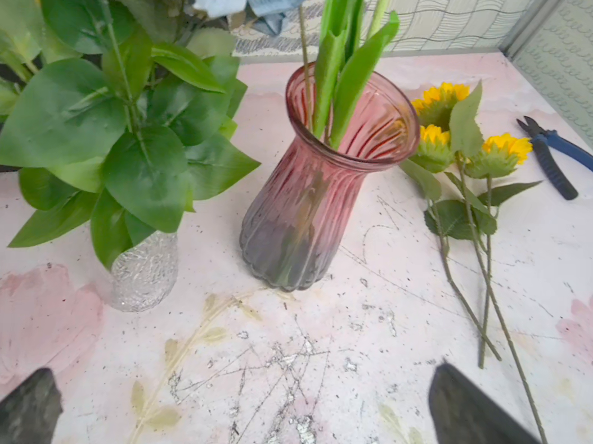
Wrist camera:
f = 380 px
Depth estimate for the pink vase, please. 32.2 cm.
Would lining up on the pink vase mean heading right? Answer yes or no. Yes.
